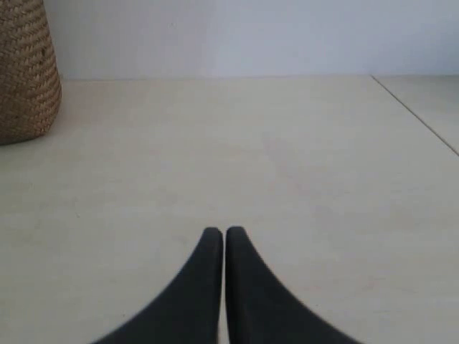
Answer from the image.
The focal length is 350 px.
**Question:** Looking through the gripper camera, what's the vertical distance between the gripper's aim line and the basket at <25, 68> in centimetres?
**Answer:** up: 2.0 cm

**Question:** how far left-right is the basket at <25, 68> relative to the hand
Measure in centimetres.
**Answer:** left: 23.8 cm

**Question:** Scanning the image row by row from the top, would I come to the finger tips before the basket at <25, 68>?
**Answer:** no

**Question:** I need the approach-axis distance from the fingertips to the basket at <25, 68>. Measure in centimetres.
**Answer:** roughly 33.8 cm

